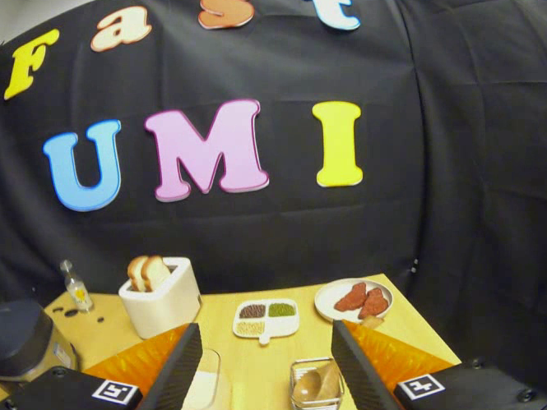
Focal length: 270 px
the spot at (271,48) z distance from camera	0.73 metres
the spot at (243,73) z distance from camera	0.73 metres
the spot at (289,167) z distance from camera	0.81 metres
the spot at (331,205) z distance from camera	0.85 metres
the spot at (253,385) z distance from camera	0.37 metres
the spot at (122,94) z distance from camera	0.66 metres
